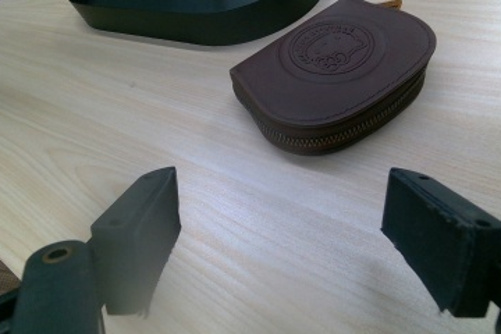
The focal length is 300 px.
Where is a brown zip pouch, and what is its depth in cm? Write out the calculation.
Position in the image: (333, 80)
Opposite edges: (259, 127), (424, 22)
Span in pixels = √((424 − 259)² + (127 − 22)²) = 196 px
True span ≈ 10.8 cm
Depth = focal length × true span / span in pixels = 300 × 10.8 / 196 = 16.5 cm
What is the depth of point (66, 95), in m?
0.268
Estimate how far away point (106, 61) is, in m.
0.281
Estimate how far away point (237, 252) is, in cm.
15.1
